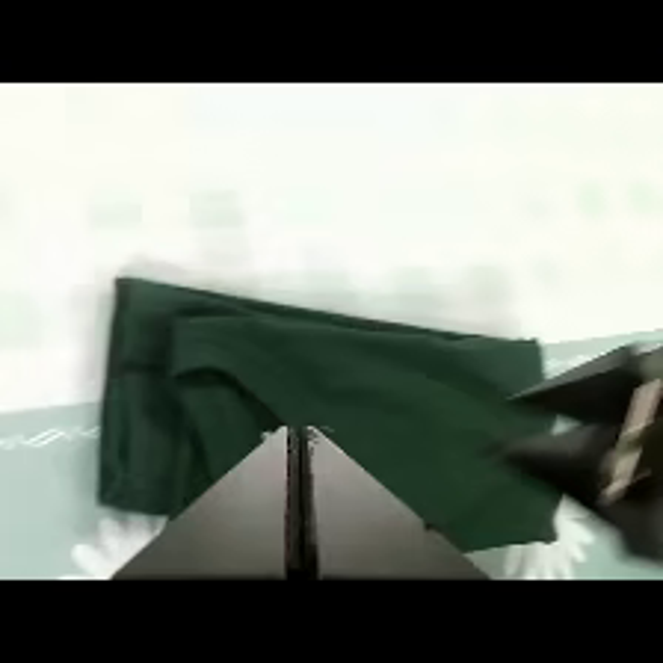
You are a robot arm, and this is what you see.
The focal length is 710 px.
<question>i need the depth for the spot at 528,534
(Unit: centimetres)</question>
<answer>53.8</answer>
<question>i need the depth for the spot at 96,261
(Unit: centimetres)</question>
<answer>46.6</answer>
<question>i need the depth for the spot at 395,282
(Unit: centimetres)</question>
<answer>56.1</answer>
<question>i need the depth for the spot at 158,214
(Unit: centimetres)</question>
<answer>49.2</answer>
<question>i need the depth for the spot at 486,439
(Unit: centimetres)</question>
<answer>53.6</answer>
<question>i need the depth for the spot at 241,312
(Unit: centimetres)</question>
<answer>48.7</answer>
